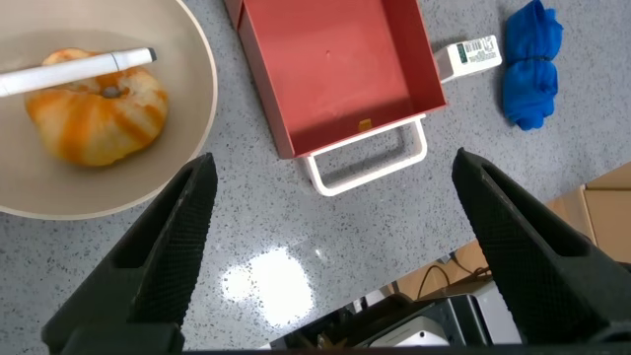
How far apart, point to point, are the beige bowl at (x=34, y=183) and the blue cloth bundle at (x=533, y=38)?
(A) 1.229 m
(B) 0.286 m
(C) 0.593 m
(C) 0.593 m
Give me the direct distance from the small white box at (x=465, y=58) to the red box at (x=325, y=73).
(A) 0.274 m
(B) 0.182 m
(B) 0.182 m
